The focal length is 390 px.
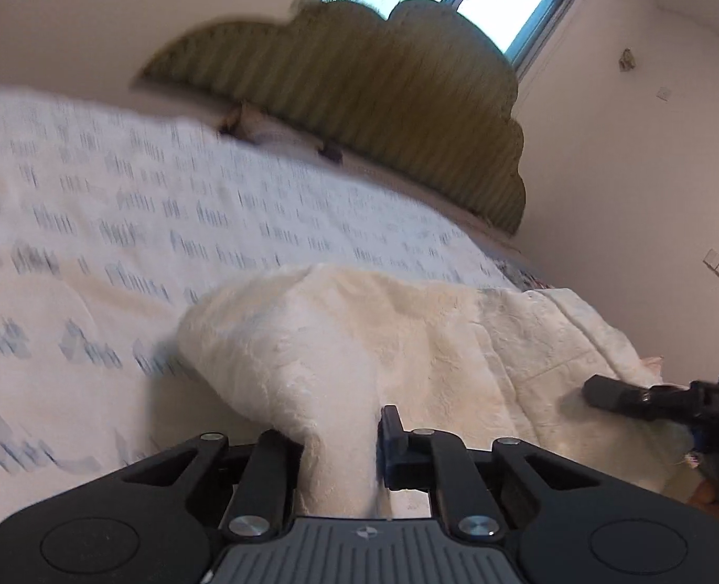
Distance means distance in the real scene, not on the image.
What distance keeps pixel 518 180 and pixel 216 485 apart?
221.9 centimetres

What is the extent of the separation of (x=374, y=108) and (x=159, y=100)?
825 mm

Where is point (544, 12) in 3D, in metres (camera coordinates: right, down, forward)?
(0.951, -1.495, 1.497)

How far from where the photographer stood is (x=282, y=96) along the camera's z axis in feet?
4.22

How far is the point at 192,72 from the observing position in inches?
43.00

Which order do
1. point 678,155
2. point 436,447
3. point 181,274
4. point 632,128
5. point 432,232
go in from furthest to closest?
point 632,128
point 678,155
point 432,232
point 181,274
point 436,447

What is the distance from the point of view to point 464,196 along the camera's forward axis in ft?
6.29

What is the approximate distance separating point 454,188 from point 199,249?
68.61 inches

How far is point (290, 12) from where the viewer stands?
3.707 ft

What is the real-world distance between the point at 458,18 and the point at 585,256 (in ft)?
4.53

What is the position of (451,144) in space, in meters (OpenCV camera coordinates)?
(0.423, -0.688, 1.698)

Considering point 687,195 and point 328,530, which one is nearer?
point 328,530

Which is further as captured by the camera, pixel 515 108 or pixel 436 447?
pixel 515 108

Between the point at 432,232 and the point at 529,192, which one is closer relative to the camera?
the point at 432,232

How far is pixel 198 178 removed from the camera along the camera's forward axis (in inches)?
16.37

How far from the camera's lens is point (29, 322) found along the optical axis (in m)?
0.15

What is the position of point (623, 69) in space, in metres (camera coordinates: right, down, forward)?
(1.671, -1.474, 1.785)

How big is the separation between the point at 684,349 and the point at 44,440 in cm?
211.5

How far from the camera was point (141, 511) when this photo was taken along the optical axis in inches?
2.18

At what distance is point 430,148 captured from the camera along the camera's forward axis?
1671 mm

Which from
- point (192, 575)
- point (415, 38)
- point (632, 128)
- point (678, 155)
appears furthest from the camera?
point (632, 128)

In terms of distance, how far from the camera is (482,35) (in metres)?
1.40

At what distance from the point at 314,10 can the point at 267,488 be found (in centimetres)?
149.2
